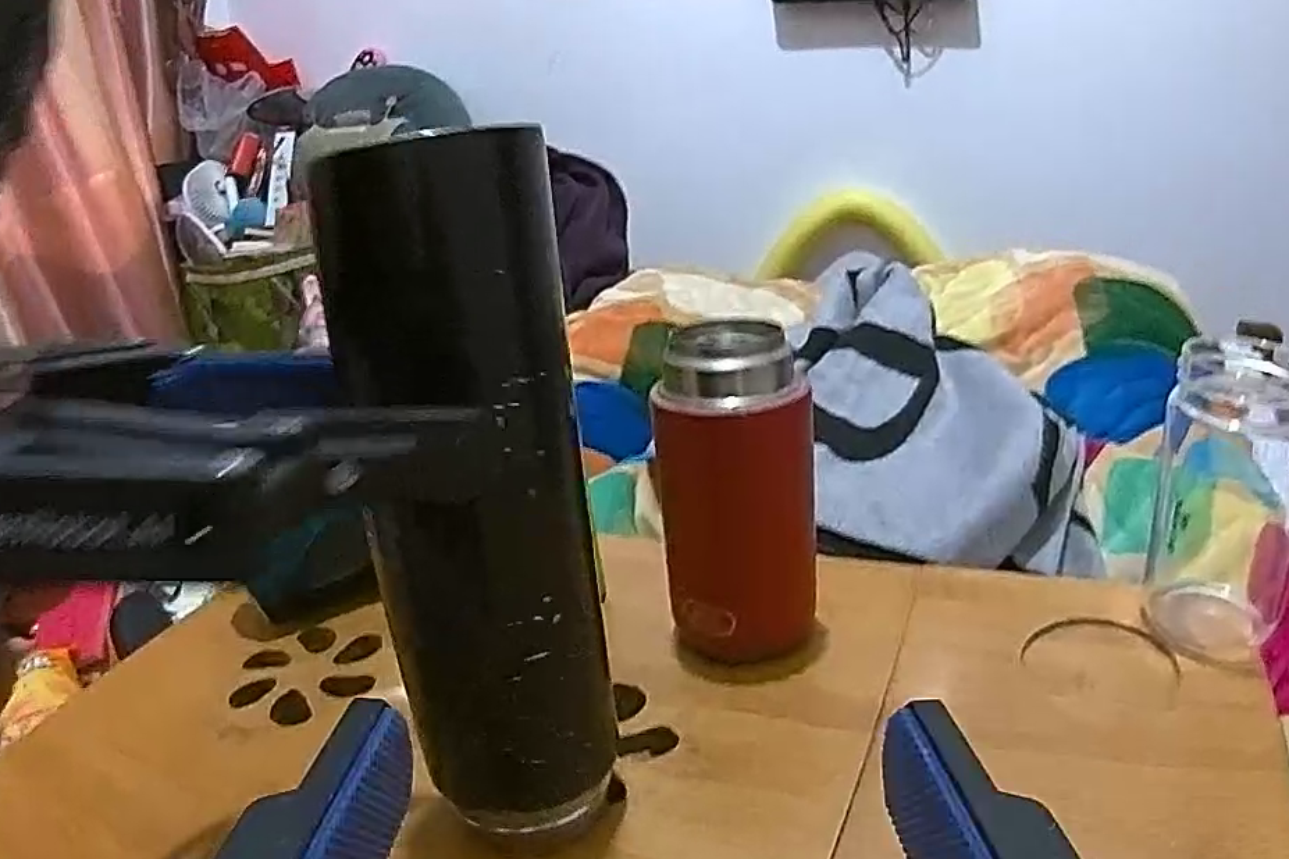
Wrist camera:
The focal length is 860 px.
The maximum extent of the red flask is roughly 13cm.
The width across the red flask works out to 6cm.
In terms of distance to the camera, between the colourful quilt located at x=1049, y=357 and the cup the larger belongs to the colourful quilt.
